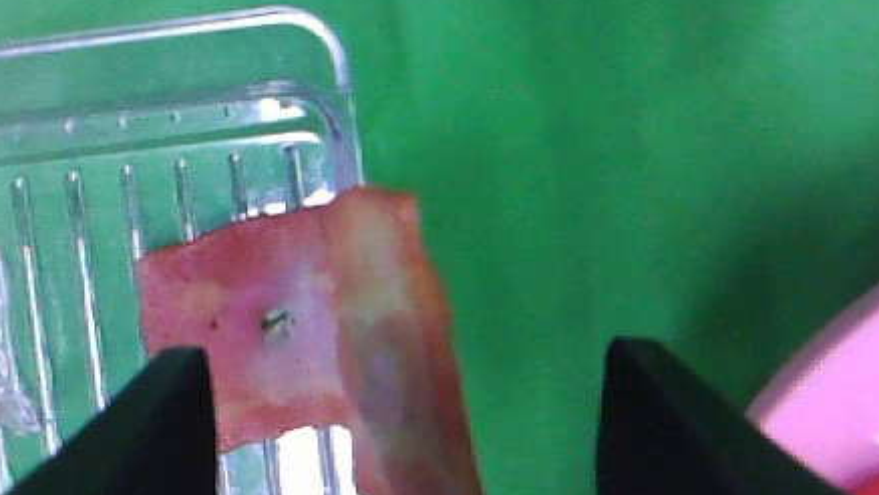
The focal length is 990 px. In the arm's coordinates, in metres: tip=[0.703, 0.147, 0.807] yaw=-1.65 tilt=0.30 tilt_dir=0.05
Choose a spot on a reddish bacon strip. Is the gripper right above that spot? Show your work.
Reddish bacon strip: pixel (314, 306)
Where the gripper would land: (401, 414)
Gap right in the image ≈ -0.019 m
Gap up in the image ≈ -0.004 m
Image right, in the arm's axes = (cos(yaw), sin(yaw)) = (cos(-1.65), sin(-1.65)) = (-0.079, -0.997)
Image up, in the arm's axes = (-sin(yaw), cos(yaw)) = (0.997, -0.079)
Move = gap right · image right + gap up · image up = -0.019 · (-0.079, -0.997) + (-0.004) · (0.997, -0.079) = (-0.002, 0.019) m
New position = tip + move = (0.703, 0.147) + (-0.002, 0.019) = (0.701, 0.166) m
Length of the move = √((-0.002)² + 0.019²) = 0.019 m
Lined up (within 0.02 m)? 0.019 < 0.02, so yes
